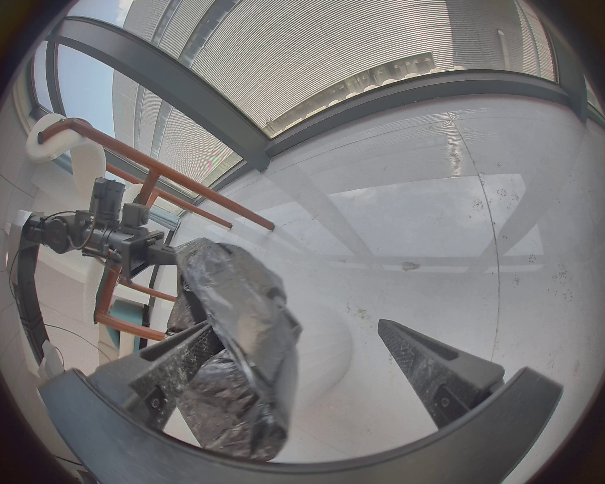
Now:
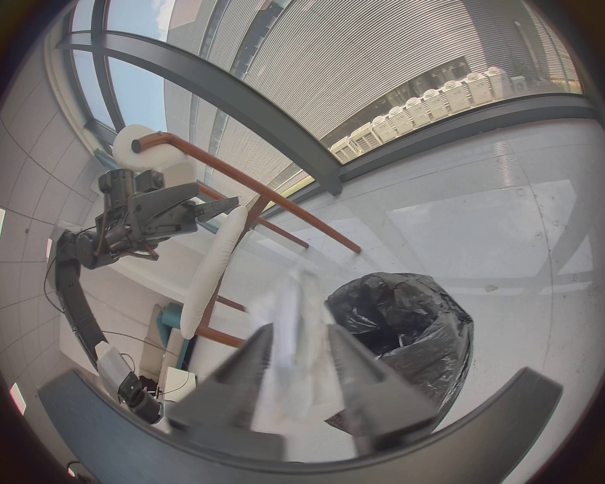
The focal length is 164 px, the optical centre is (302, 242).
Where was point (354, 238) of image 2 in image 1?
[272, 214]
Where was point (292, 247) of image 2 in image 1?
[220, 226]
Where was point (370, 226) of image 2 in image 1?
[287, 200]
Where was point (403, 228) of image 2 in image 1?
[317, 200]
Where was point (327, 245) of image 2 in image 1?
[248, 223]
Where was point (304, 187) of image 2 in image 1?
[234, 165]
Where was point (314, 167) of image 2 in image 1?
[238, 143]
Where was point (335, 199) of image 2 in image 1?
[260, 175]
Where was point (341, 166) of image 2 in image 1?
[269, 140]
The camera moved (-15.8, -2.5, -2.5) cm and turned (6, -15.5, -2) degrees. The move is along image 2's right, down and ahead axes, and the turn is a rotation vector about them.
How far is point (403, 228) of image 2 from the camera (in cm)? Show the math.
Match in image 1: (317, 200)
Lens distortion: too large to triangulate
Depth ≈ 48.9 cm
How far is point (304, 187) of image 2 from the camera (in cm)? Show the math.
Match in image 1: (234, 165)
Lens distortion: too large to triangulate
Depth ≈ 119.6 cm
